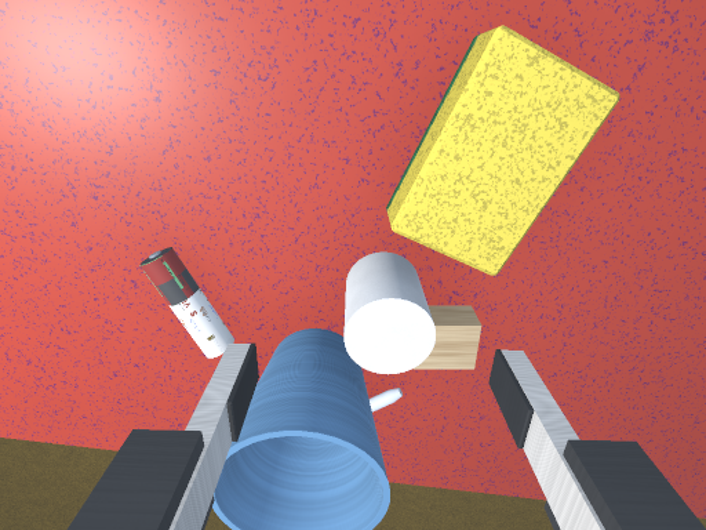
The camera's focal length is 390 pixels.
Estimate, in the real 3D scene, the distance from the cup located at [302, 467] to the point at [530, 64].
Answer: 8.7 inches
Roughly how far is the cylinder located at [386, 315] from the battery located at [188, 301] in the actual scene?
Answer: 4.3 inches
Which has the larger distance to the camera, the battery located at [188, 301] or the plug located at [385, 399]?
Answer: The plug
